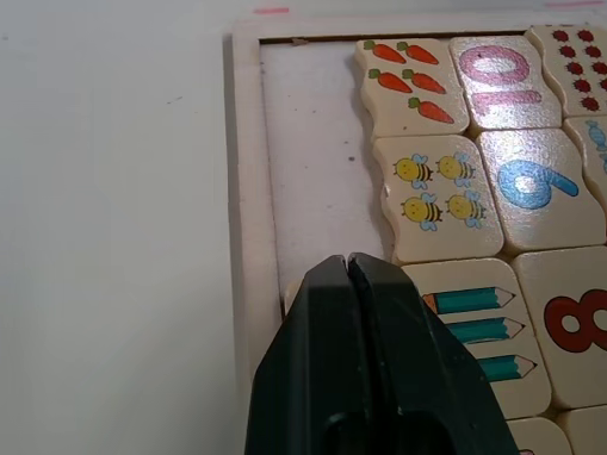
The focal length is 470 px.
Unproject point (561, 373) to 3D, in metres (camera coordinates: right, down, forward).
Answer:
(0.057, 0.032, 0.102)

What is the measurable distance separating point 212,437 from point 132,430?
1.7 centimetres

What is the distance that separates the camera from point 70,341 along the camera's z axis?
10.3cm

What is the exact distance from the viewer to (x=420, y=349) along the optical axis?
6.7 centimetres

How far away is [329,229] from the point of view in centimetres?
11.7

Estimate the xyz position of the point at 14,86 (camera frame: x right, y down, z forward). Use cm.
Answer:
(-8.3, -4.1, 13.3)

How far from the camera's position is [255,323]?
106mm

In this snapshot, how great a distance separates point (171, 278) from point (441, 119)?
3.30 inches

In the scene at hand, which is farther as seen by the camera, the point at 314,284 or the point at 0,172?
the point at 0,172

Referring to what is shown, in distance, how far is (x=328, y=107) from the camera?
13.4cm

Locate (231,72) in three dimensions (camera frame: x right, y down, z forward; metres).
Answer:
(-0.021, -0.047, 0.140)

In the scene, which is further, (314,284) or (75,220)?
(75,220)

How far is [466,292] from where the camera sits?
0.109 m

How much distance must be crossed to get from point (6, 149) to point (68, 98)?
0.022 meters

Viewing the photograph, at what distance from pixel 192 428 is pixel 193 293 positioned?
0.029m

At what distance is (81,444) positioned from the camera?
0.310ft

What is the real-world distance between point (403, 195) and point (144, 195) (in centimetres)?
6.6

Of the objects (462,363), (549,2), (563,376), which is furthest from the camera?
(549,2)

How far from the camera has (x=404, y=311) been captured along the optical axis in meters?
0.074

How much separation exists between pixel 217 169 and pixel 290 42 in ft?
0.167

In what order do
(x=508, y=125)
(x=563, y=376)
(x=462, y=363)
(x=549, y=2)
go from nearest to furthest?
(x=462, y=363) < (x=563, y=376) < (x=508, y=125) < (x=549, y=2)

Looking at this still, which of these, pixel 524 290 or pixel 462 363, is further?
pixel 524 290

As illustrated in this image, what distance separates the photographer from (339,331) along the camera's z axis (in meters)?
0.069
